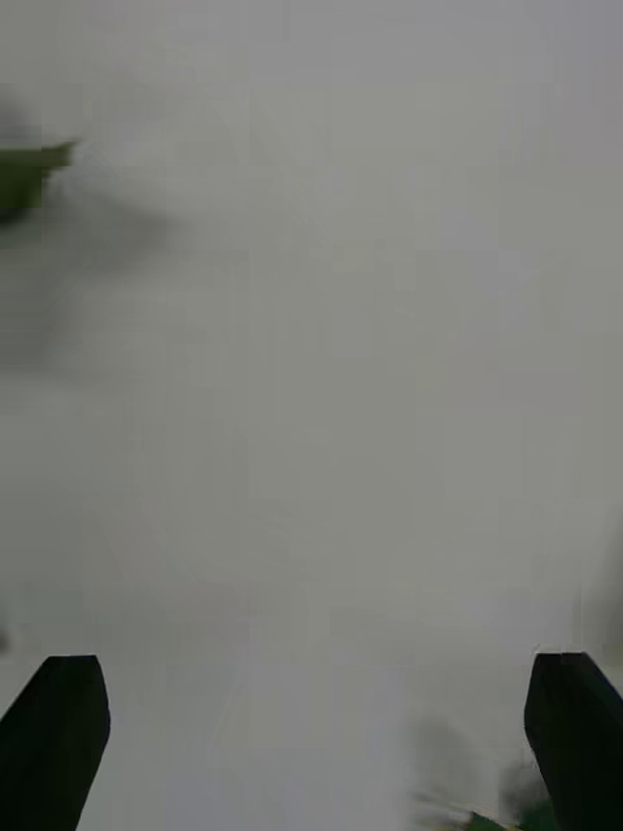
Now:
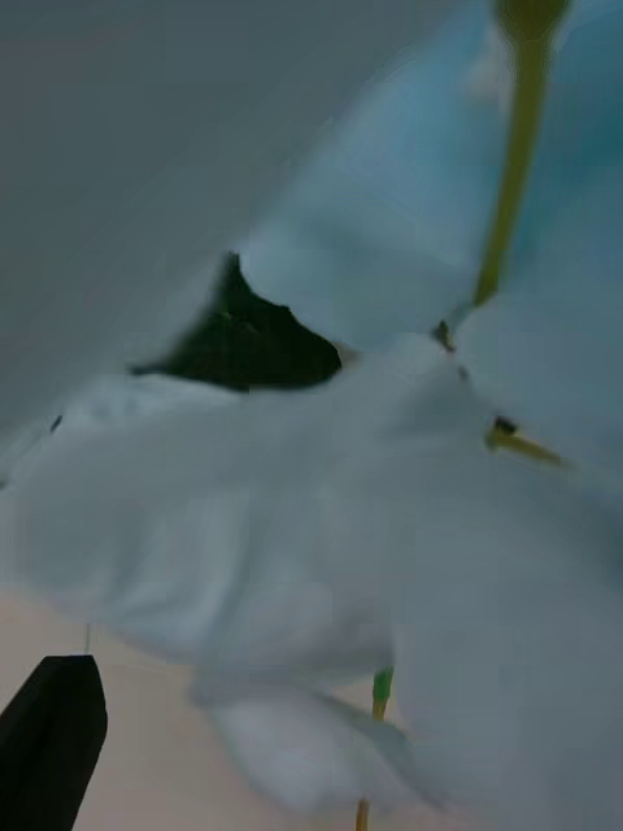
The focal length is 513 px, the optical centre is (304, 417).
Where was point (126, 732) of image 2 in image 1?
out of view
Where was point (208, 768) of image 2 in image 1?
out of view
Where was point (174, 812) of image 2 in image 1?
out of view
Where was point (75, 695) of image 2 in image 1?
on the gripper
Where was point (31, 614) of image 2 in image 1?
out of view
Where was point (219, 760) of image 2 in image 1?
out of view
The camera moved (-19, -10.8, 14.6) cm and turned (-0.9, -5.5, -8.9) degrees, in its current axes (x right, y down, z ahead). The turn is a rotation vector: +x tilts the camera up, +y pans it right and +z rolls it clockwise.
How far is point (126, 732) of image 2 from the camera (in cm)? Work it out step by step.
Match in image 1: out of view, so can't triangulate
Depth ≈ 16.2 cm
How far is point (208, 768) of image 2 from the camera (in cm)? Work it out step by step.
Match in image 1: out of view, so can't triangulate
Depth ≈ 15.7 cm
